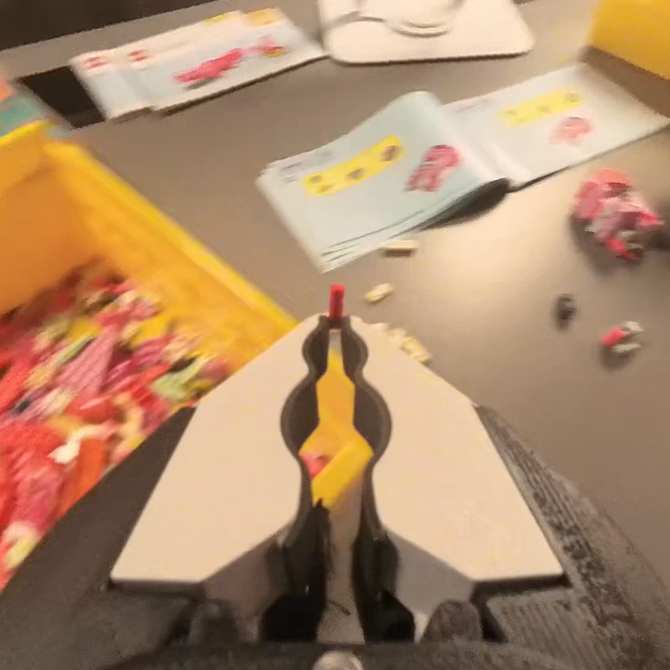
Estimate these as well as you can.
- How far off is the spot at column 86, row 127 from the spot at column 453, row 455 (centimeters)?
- around 51.6 centimeters
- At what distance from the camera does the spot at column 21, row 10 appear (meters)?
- around 2.043 meters
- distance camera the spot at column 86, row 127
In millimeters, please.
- around 467 millimeters
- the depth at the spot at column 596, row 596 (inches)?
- around 2.3 inches
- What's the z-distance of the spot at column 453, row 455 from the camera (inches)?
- around 3.3 inches
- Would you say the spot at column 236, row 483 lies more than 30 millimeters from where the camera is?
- yes
